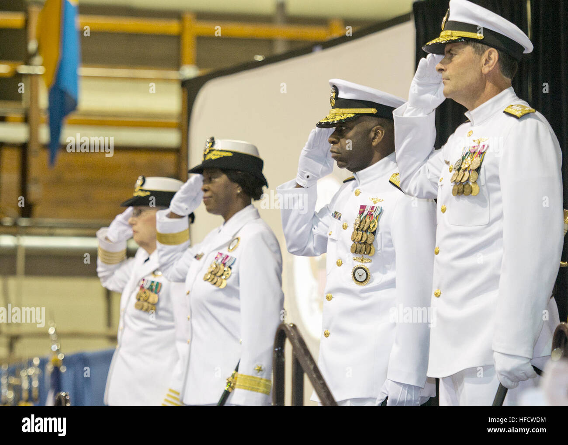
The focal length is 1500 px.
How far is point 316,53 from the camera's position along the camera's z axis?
26.9 feet

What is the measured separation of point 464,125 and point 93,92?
1180cm

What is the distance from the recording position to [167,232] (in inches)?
278

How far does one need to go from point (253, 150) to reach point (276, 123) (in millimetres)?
2501

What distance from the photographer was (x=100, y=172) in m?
15.4

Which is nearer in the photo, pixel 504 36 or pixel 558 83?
pixel 504 36

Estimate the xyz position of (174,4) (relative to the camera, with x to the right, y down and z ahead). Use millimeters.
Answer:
(-1165, -2309, 15945)

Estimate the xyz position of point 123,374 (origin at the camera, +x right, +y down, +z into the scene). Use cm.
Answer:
(-79, 75, 743)

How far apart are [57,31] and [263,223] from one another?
6601mm

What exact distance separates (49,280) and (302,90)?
7444mm

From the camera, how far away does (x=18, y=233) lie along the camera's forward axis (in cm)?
1455

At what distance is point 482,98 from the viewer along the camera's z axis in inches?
166

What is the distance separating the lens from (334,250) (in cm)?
491

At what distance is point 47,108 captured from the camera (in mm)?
13516

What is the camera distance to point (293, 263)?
344 inches

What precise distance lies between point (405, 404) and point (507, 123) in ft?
2.82

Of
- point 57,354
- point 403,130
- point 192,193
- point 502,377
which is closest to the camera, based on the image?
point 502,377

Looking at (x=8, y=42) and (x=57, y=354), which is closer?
(x=57, y=354)

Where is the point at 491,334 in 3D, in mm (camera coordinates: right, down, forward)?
(529, 285, 3840)

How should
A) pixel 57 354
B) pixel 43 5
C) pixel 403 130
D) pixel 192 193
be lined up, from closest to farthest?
pixel 403 130, pixel 192 193, pixel 57 354, pixel 43 5

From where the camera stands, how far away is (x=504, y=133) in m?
3.97

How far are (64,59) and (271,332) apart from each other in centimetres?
711

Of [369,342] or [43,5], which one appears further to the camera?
[43,5]
